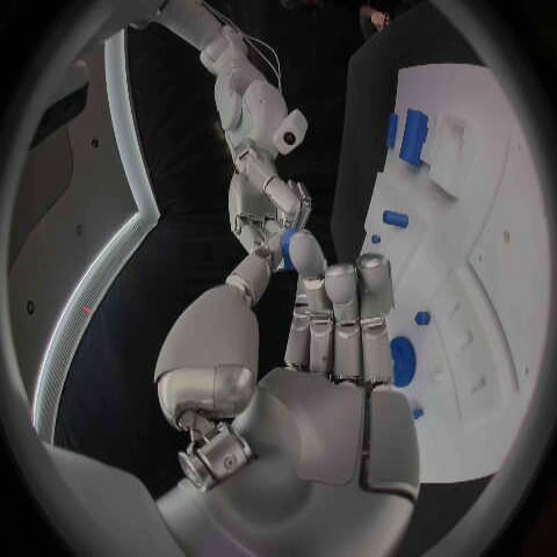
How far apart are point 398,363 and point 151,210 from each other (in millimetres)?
2040

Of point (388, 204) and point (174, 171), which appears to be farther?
point (174, 171)

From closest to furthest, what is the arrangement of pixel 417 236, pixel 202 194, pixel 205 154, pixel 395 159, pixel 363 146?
1. pixel 417 236
2. pixel 395 159
3. pixel 363 146
4. pixel 205 154
5. pixel 202 194

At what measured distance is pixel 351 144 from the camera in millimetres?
425

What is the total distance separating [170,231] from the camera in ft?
4.194

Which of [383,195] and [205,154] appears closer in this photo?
[383,195]

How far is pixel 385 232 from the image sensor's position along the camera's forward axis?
23.8cm

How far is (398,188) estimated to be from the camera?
200 mm

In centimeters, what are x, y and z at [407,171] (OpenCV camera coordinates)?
(19.7, -13.4, 17.4)

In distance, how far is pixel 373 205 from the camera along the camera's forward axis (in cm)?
28.5

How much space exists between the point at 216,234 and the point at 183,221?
504 millimetres

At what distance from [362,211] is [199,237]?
3.961 ft

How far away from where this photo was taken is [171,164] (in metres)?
1.004

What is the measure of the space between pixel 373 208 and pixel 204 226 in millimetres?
1308

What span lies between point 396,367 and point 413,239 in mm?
146

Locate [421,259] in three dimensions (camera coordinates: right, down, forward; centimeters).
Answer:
(18.9, -2.1, 16.0)

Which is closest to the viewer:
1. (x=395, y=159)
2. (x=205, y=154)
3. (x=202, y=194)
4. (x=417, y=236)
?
(x=417, y=236)

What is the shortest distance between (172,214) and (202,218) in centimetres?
44.1

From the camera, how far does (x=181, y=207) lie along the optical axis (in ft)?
4.285

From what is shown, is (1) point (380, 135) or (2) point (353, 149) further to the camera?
(2) point (353, 149)

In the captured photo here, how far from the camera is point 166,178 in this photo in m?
1.108

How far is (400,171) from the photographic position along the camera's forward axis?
0.628ft

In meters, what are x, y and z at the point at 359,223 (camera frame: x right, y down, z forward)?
(0.225, -0.128, 0.411)
